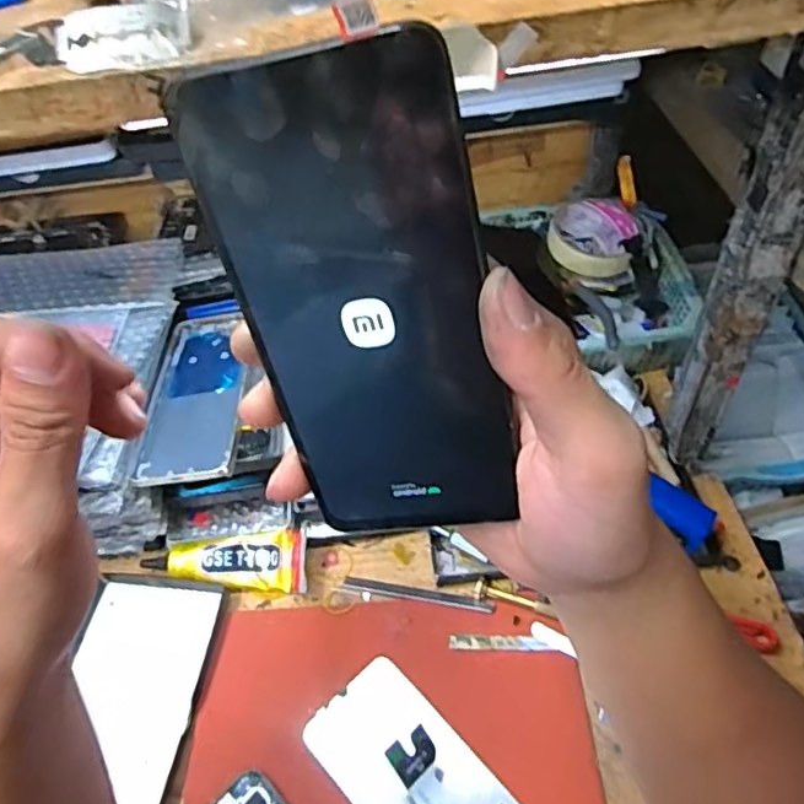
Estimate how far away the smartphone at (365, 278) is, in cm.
20.3
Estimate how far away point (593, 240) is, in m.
0.650
